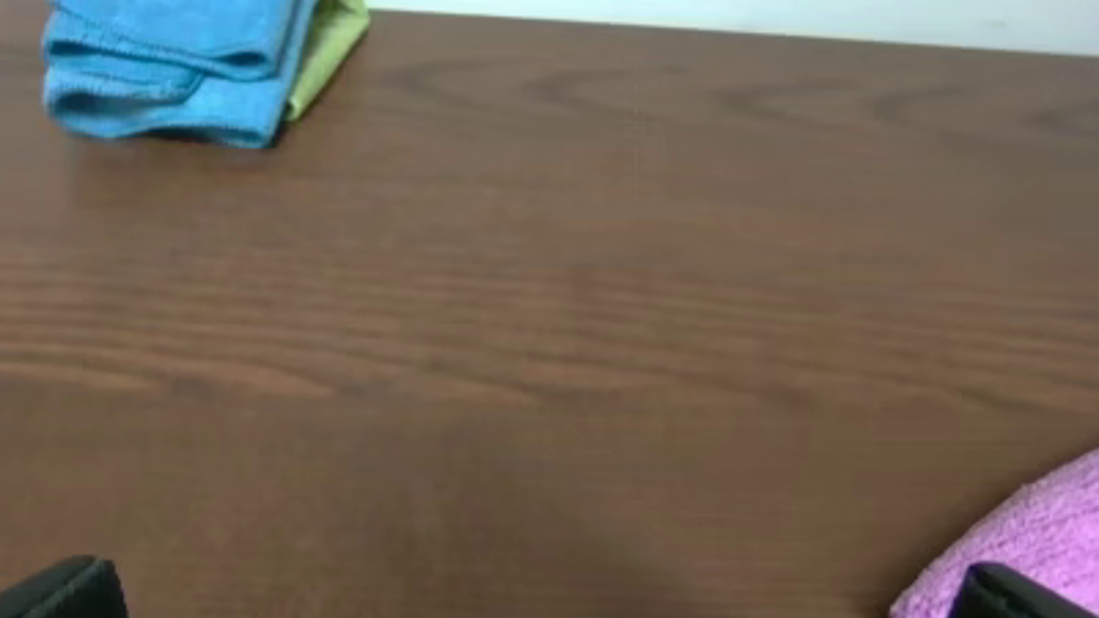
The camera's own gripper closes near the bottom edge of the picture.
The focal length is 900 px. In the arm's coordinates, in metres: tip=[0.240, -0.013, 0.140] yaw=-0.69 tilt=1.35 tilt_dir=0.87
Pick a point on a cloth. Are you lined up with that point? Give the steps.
Cloth: pixel (177, 34)
Going straight down, the gripper lands: below the picture
Error right in the picture ~ -0.165 m
Error up in the picture ~ 0.363 m
Picture right, in the arm's axes = (cos(yaw), sin(yaw)) = (cos(-0.69), sin(-0.69)) = (0.771, -0.637)
Picture up, in the arm's axes = (-sin(yaw), cos(yaw)) = (0.637, 0.771)
Move = error right * picture right + error up * picture up = -0.165 * (0.771, -0.637) + 0.363 * (0.637, 0.771) = (0.104, 0.385) m
Goal = tip + move = (0.240, -0.013) + (0.104, 0.385) = (0.344, 0.372) m
Length of the move = sqrt(0.104**2 + 0.385**2) = 0.399 m
Lined up (within 0.02 m)? 0.399 >= 0.02, so no
